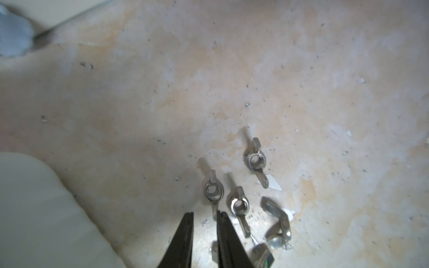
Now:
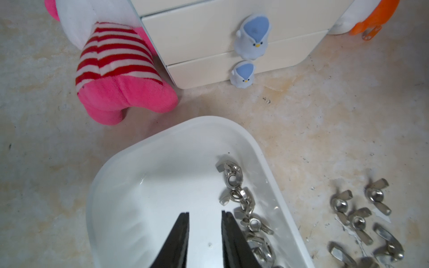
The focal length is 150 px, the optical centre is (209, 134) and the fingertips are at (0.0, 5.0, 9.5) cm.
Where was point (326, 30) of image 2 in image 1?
out of view
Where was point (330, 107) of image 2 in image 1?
[182, 51]
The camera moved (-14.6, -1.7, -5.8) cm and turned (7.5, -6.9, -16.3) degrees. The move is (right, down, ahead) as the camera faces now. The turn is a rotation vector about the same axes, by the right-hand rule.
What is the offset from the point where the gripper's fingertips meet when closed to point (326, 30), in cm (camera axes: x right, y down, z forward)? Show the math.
Match in image 1: out of view, so can't triangulate
Estimated depth ≈ 15.1 cm
Right of the camera ≈ 11.9 cm
Down from the camera ≈ -9.8 cm
Offset = (right, down, depth) - fingertips = (11.9, -9.8, 15.1) - (0.0, 5.0, 9.5) = (11.9, -14.8, 5.6) cm
If I closed now, would that point be between the fingertips? no
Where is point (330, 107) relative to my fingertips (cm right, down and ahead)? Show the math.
Match in image 1: (182, 51)
Lens distortion: small
With the camera's turn undone = (182, 51) rotated by (-7.5, 6.9, 16.3) degrees = (221, 74)
Disparity in x = 221 - 330 = -109 px
Pixels from centre = 221 - 209 = 12 px
Depth = (focal length · move right - pixels from centre · move ahead) / disparity = (150 · (-14.6) - 12 · (-5.8)) / (-109) = (-2190 - (-69.6)) / (-109) = -2120.4 / (-109) = 19.5 cm
Right of the camera ≈ 15.8 cm
Down from the camera ≈ -3.2 cm
Offset = (right, down, depth) - fingertips = (15.8, -3.2, 19.5) - (0.0, 5.0, 9.5) = (15.8, -8.2, 10.0) cm
If I closed now, would that point be between the fingertips? no
